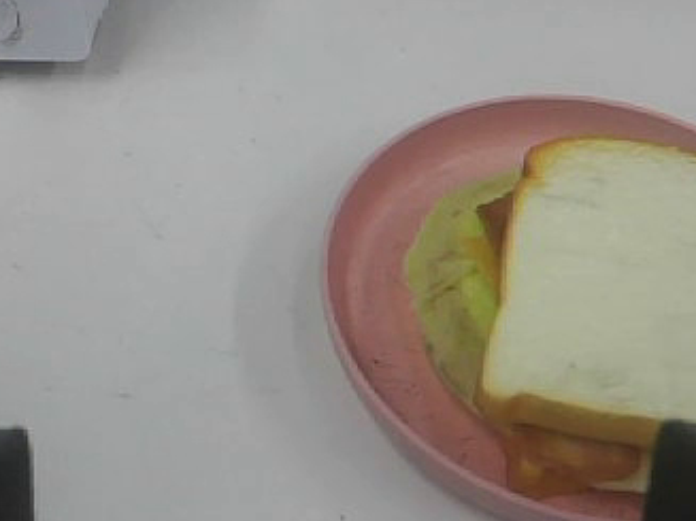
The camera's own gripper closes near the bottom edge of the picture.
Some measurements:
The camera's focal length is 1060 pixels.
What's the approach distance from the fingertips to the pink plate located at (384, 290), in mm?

294

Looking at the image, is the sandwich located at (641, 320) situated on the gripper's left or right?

right

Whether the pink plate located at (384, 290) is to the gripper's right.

Yep.

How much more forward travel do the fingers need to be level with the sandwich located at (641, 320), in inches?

9.2

